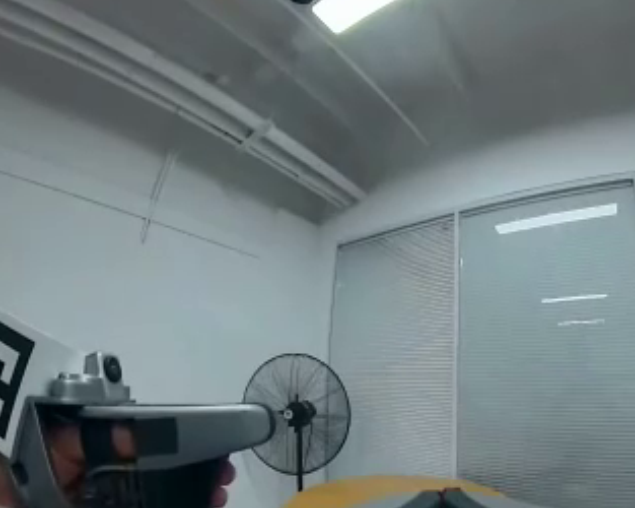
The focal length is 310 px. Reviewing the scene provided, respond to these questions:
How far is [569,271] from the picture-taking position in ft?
3.96

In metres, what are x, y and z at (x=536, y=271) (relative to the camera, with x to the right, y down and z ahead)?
(1.111, 0.034, 1.342)

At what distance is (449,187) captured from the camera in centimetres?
198.4

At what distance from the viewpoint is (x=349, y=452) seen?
188.3 cm

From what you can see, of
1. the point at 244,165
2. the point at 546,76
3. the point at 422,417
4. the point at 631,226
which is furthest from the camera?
the point at 244,165

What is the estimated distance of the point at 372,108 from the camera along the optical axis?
2756 millimetres

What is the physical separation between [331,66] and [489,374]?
2.57 meters

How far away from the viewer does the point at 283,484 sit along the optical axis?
6.451 feet

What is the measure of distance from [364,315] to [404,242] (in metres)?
0.59

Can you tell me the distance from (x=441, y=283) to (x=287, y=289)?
1223 millimetres

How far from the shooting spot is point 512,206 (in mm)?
1582

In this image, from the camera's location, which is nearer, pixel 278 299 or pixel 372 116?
pixel 278 299

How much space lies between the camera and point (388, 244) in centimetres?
222.1

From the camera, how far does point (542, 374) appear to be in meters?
1.13

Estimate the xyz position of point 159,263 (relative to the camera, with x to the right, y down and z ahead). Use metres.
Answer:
(-0.987, 0.021, 2.023)

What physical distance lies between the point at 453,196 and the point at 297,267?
1332mm

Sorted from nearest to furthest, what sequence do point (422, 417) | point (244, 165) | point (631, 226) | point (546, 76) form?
point (631, 226) → point (422, 417) → point (546, 76) → point (244, 165)

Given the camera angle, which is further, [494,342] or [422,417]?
[422,417]

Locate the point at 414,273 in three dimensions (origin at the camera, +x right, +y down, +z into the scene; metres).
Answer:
(0.617, 0.110, 1.954)

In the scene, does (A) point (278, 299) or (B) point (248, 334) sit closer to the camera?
(B) point (248, 334)

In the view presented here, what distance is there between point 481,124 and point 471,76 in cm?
55.4

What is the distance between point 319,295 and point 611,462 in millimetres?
2339

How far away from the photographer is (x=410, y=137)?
2462mm
